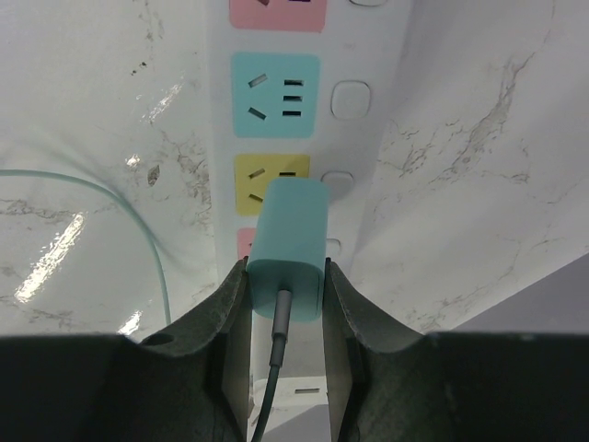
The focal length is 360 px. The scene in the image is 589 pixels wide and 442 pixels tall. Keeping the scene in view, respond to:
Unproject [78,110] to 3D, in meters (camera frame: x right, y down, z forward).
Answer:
(-0.100, -0.052, 0.167)

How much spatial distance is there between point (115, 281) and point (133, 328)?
0.052m

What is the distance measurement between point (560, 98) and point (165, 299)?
0.270m

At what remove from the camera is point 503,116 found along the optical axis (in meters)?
0.193

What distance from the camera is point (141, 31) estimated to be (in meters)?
0.150

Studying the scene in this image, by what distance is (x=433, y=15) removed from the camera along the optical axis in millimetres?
158

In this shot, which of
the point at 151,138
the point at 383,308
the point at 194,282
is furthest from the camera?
the point at 383,308

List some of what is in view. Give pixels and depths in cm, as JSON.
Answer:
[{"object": "white power strip", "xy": [368, 138], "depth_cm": 16.0}, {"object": "plug", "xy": [290, 243], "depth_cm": 13.3}, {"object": "teal socket", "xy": [274, 95], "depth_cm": 14.4}, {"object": "yellow socket", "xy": [262, 169], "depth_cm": 16.4}]

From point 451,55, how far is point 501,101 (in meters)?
0.041

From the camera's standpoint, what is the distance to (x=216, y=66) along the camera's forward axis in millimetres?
136

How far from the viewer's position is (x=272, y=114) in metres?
0.149

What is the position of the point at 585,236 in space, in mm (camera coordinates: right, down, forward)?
(215, 11, 262)

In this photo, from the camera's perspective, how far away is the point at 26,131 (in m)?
0.170

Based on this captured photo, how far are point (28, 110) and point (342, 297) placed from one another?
0.547ft

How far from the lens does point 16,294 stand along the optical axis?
235 mm

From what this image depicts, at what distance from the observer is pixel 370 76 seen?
5.71 inches

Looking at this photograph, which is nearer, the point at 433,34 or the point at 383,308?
the point at 433,34

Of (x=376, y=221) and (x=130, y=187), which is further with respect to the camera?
(x=376, y=221)
